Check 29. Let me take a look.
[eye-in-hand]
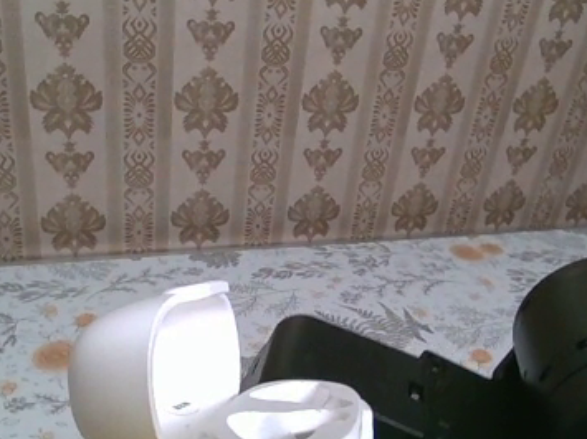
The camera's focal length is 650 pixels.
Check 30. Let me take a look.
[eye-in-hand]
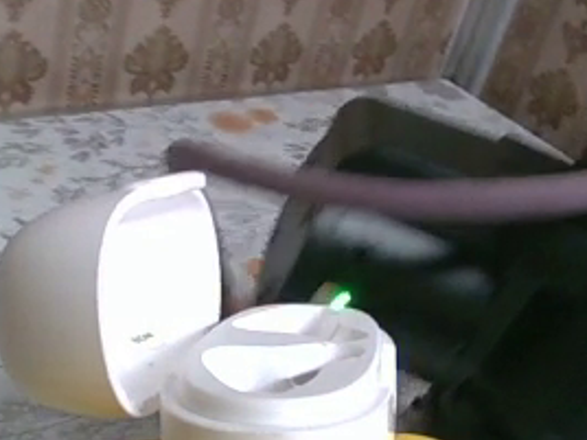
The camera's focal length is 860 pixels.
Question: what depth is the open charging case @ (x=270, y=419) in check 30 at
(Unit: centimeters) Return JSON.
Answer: {"result_cm": 7.0}

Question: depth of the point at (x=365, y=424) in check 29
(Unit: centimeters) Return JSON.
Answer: {"result_cm": 8.1}

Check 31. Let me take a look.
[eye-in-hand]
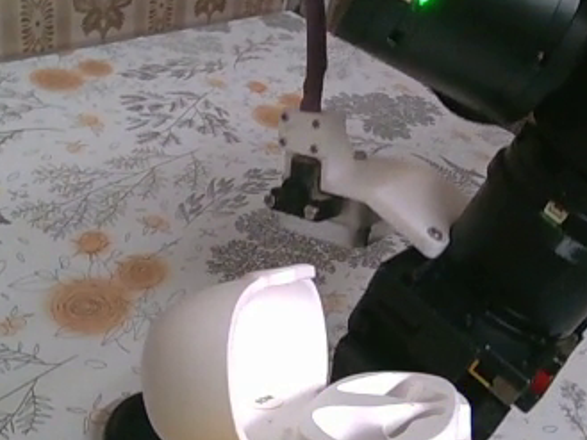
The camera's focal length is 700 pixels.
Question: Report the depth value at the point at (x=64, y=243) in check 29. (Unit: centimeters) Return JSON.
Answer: {"result_cm": 70.9}

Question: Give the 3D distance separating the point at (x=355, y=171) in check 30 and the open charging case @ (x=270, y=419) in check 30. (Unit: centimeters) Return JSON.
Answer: {"result_cm": 14.9}

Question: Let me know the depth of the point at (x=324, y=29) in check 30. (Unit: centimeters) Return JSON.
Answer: {"result_cm": 88.4}

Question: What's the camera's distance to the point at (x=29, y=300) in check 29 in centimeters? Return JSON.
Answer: {"result_cm": 60.1}

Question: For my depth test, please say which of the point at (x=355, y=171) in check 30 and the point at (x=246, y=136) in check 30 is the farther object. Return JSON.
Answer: {"result": "point at (x=246, y=136) in check 30"}

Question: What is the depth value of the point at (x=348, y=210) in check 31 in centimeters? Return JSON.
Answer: {"result_cm": 26.2}

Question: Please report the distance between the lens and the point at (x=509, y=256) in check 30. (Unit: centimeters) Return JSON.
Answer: {"result_cm": 22.4}

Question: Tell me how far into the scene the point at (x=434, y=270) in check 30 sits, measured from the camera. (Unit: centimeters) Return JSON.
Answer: {"result_cm": 22.7}

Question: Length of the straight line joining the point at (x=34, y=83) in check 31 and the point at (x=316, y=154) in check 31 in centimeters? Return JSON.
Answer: {"result_cm": 40.6}

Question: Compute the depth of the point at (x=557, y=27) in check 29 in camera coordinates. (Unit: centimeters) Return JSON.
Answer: {"result_cm": 80.1}

